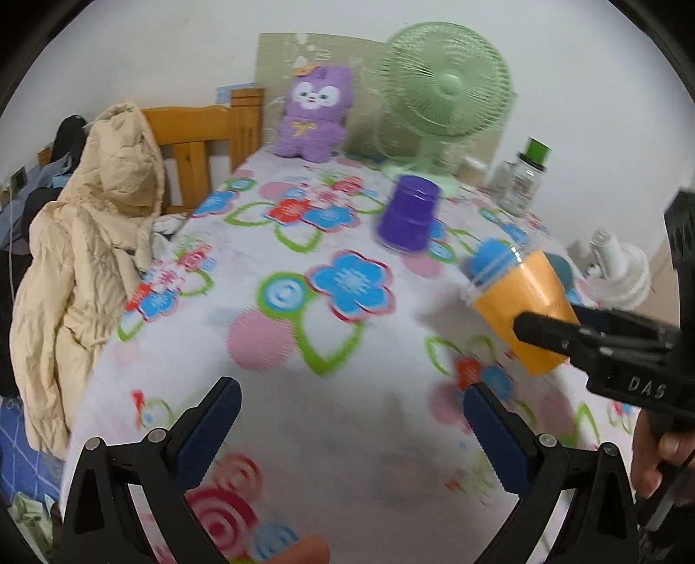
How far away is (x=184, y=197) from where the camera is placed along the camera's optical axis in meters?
0.59

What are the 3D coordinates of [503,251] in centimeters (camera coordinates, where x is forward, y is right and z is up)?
(25.5, 16.8, 5.6)

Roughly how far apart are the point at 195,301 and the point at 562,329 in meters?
0.27

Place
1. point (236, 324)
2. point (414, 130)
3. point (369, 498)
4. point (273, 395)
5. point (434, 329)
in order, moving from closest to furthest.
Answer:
point (369, 498)
point (273, 395)
point (236, 324)
point (434, 329)
point (414, 130)

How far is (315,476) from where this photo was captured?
141 millimetres

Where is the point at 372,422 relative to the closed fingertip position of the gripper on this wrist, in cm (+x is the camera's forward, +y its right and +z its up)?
(4.2, 1.6, -4.8)

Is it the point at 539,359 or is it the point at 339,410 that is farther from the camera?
the point at 339,410

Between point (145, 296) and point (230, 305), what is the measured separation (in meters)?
0.09

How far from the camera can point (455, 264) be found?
0.31 m

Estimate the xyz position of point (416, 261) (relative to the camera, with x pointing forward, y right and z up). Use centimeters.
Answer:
(30.2, 7.7, 4.8)

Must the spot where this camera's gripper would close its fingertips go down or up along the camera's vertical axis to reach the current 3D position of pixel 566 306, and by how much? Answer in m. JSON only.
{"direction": "up", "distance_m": 0.032}

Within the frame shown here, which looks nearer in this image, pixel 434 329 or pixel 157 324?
pixel 157 324

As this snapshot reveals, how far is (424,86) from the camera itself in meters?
0.28

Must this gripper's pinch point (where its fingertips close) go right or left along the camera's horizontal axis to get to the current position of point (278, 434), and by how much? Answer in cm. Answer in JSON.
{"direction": "left", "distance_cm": 4.7}

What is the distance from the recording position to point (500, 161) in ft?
1.75

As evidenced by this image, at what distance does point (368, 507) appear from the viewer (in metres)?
0.13

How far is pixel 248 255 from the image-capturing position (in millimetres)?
262

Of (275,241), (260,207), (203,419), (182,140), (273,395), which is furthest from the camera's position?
(182,140)

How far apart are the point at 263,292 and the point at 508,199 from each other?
21.62 inches

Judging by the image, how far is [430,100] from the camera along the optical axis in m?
0.30

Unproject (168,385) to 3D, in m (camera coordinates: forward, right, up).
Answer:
(0.157, -0.134, -0.061)

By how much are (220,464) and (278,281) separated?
168mm

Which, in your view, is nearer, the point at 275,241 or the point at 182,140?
the point at 275,241

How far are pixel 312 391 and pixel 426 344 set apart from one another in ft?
0.35

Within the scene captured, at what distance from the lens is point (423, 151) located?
0.45m

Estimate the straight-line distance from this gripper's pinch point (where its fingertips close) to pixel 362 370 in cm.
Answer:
7.1

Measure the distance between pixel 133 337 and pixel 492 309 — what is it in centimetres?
28.0
